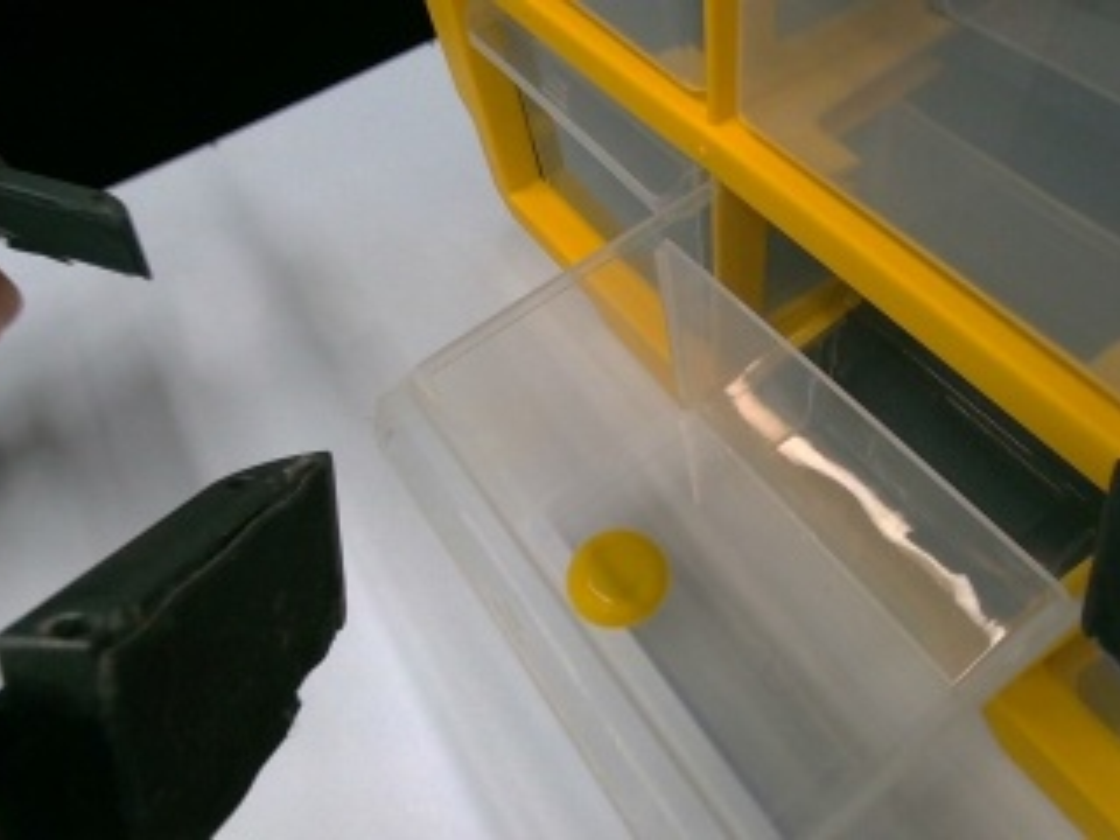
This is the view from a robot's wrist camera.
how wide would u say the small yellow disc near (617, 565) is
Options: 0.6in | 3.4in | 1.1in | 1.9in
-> 1.1in
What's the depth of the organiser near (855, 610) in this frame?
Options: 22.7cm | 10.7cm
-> 22.7cm
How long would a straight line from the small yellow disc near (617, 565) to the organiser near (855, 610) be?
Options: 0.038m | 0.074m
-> 0.074m
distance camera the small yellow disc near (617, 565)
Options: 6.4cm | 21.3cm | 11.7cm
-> 21.3cm
